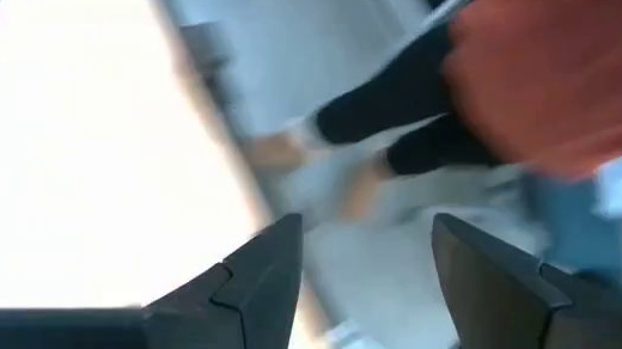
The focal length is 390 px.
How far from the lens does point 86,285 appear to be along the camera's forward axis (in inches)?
12.62

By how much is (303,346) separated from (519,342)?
34.2 centimetres

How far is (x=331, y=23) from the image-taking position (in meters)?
1.83

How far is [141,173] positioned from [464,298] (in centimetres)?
34.0

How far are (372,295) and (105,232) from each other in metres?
1.23

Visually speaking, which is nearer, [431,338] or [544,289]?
[544,289]

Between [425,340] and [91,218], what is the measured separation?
1414 millimetres

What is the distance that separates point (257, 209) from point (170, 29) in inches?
8.66

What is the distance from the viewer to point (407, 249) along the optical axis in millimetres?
1559

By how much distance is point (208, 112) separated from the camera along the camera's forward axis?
41.4 centimetres

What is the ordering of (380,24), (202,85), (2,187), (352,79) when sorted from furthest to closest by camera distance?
1. (380,24)
2. (352,79)
3. (202,85)
4. (2,187)

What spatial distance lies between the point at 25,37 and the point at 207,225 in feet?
0.78

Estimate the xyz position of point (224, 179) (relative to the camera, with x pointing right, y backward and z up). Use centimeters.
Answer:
(-8.7, -39.8, -0.5)

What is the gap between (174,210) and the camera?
367mm

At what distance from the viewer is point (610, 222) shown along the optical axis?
1.19 m

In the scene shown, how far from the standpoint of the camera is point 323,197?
1465 millimetres

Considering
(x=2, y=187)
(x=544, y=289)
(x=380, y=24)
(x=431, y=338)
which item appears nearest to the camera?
(x=544, y=289)

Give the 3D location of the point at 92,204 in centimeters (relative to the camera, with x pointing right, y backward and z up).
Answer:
(-18.5, -34.1, -2.6)

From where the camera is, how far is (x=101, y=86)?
14.81 inches

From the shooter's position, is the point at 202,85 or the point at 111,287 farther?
the point at 202,85

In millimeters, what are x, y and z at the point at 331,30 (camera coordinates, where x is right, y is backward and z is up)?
(101, -1818, 684)

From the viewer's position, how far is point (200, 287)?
2.61 inches
